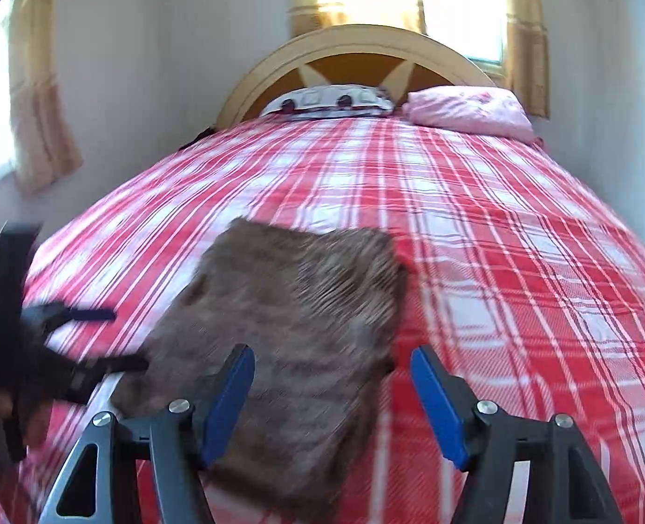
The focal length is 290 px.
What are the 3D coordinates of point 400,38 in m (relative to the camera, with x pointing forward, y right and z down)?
(1.154, 0.408, -1.218)

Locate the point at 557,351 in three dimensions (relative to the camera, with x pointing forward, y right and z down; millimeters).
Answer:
(176, 203, 75)

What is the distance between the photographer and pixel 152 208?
0.53 metres

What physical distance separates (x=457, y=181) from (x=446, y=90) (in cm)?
87.6

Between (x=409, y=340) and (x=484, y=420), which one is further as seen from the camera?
(x=409, y=340)

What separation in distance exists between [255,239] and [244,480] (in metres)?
0.23

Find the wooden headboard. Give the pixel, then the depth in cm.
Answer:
(351,47), 125.7 cm

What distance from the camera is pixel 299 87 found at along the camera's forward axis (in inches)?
57.86

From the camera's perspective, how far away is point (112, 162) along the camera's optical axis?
138.7 centimetres

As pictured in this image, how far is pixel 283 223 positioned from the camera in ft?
1.30

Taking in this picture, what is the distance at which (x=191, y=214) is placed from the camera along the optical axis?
462 millimetres

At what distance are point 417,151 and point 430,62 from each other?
100.5 cm

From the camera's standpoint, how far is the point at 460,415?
0.06 m

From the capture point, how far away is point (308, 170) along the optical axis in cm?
59.2

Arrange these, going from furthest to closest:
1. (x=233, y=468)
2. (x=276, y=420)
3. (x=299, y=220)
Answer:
(x=299, y=220) > (x=276, y=420) > (x=233, y=468)

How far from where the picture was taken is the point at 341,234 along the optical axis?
28.7 centimetres

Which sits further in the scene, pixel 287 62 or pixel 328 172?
pixel 287 62

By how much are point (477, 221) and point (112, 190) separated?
1.95 meters
